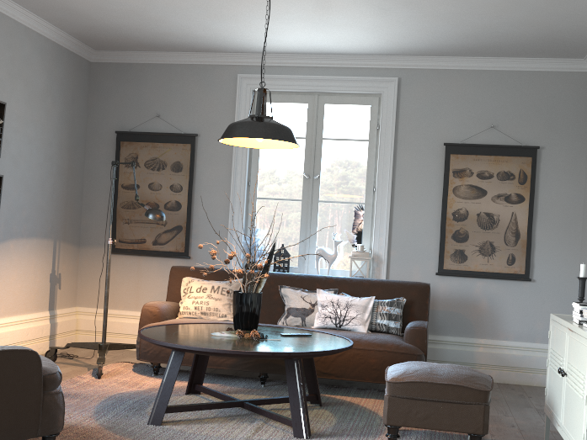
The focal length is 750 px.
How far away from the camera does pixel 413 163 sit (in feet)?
21.3

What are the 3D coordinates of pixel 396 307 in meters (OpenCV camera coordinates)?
(0.79, 0.67, 5.69)

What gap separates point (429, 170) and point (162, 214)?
95.3 inches

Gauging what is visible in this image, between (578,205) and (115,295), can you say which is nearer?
(578,205)

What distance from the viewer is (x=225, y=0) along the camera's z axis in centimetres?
528

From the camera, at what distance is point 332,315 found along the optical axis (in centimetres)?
559

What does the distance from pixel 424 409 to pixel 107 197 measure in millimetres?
4156

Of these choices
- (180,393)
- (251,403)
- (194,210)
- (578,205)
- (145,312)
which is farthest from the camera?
(194,210)

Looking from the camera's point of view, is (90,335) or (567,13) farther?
(90,335)

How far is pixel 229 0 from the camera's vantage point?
5.28m

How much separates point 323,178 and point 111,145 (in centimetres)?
202

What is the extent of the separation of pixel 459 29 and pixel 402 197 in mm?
1543

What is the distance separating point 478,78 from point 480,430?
140 inches

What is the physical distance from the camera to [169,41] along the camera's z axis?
649 cm

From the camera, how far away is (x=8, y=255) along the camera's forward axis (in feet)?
19.2

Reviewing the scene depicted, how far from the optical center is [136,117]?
6967mm

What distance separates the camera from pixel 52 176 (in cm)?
647

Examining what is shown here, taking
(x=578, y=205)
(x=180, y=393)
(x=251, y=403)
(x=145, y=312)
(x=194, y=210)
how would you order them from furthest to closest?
(x=194, y=210), (x=578, y=205), (x=145, y=312), (x=180, y=393), (x=251, y=403)

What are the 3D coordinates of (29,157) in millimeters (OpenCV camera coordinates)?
(-2133, -502, 6103)

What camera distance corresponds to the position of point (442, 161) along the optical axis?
643cm

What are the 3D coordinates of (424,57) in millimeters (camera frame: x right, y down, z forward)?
(1119, -1390, 6429)

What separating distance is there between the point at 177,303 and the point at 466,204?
8.42ft

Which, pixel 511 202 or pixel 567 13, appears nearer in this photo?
pixel 567 13
